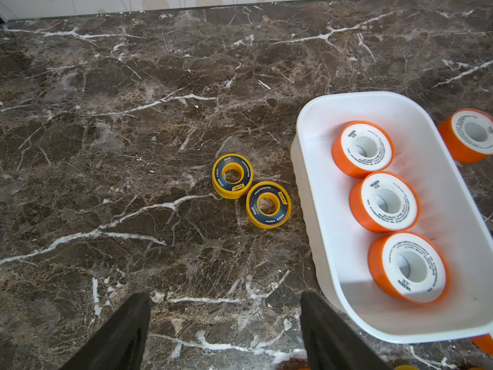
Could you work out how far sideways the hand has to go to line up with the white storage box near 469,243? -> right by 9.9 inches
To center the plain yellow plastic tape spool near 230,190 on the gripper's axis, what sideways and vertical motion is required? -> right by 0.4 inches, down by 1.5 inches
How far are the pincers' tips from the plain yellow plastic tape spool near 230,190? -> 7.0 inches
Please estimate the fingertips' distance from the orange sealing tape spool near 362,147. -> 11.3 inches
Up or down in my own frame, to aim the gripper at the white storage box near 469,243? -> down
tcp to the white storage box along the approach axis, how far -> 4.0 inches
